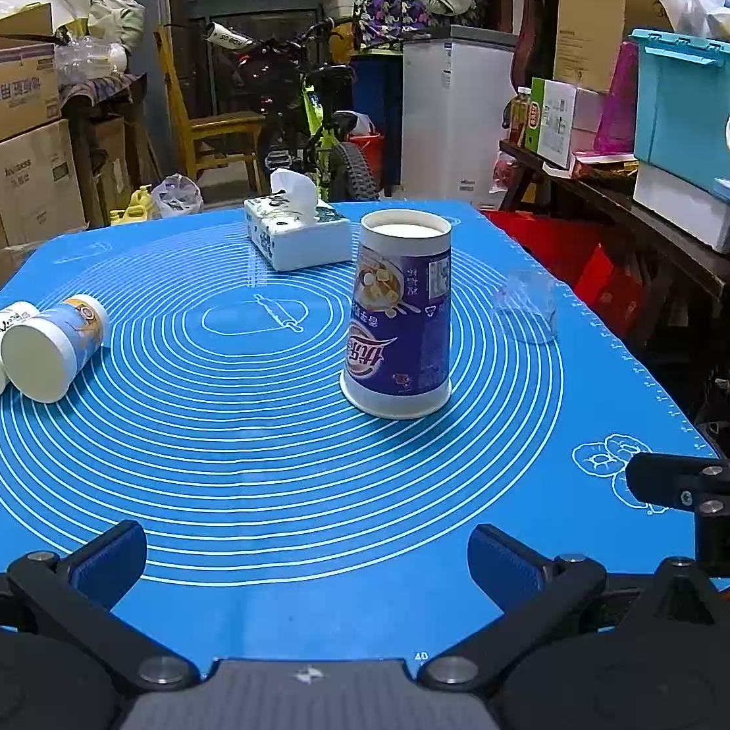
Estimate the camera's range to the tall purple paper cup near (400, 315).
28.4 centimetres.
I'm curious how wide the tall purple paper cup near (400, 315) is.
6.2 centimetres.
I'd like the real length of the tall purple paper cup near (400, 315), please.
13.6 centimetres.
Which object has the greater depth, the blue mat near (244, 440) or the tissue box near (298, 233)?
The tissue box.
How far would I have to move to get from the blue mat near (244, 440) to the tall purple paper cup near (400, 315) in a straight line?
12.4 centimetres.
